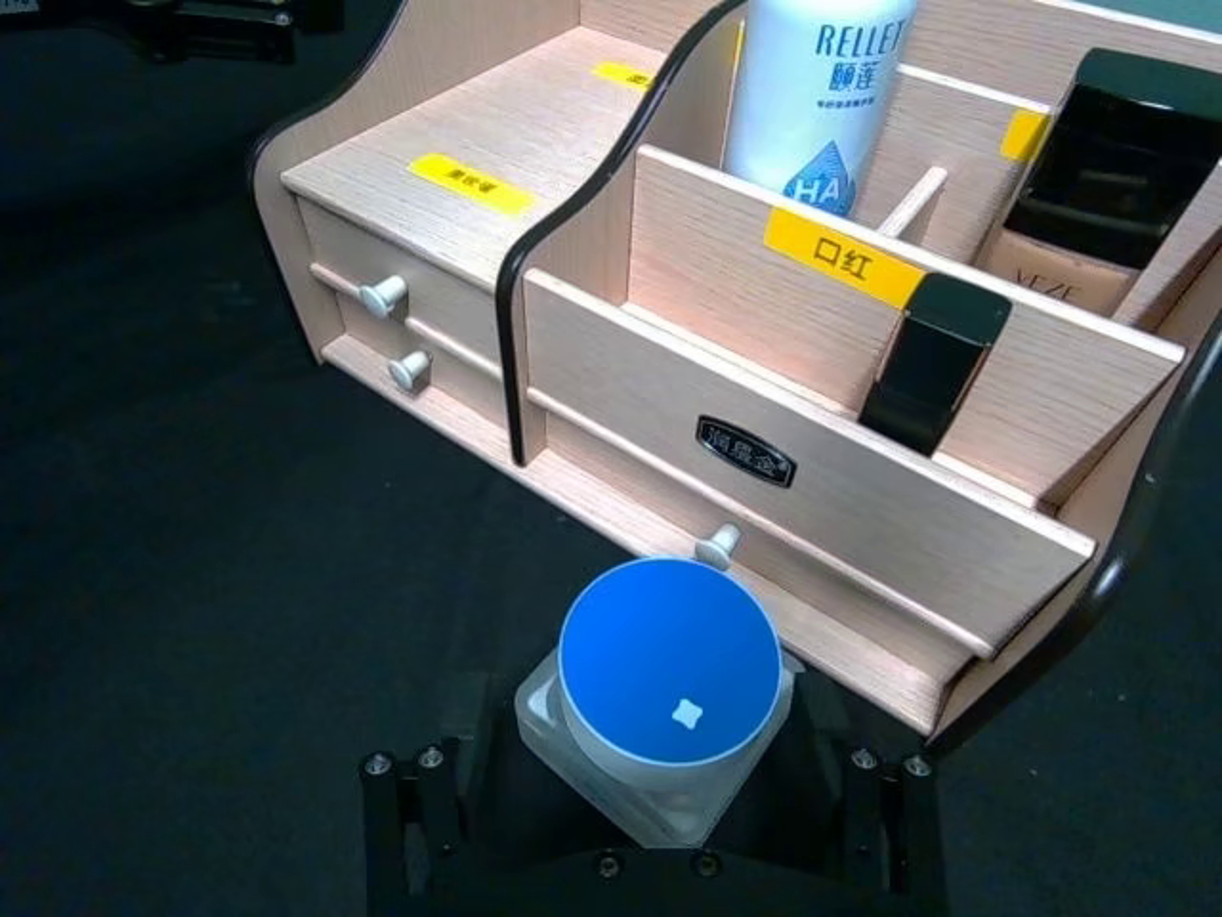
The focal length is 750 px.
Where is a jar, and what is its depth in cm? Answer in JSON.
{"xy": [671, 682], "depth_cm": 17.5}
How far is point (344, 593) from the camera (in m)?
0.25
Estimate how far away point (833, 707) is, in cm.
14.9
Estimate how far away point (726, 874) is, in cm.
10.2
